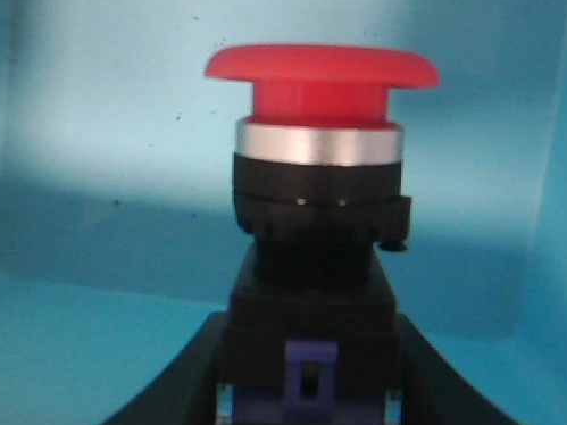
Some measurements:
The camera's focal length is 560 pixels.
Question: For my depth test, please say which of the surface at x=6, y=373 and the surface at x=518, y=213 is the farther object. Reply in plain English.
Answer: The surface at x=518, y=213 is further away.

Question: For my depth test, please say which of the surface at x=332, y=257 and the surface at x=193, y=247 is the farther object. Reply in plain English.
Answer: The surface at x=193, y=247 is further away.

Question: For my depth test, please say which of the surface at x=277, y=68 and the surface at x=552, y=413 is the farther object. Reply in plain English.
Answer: The surface at x=552, y=413 is further away.

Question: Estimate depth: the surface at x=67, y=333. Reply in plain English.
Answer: I'd say 199 millimeters.

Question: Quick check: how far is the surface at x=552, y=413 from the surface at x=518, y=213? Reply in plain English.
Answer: roughly 86 millimeters

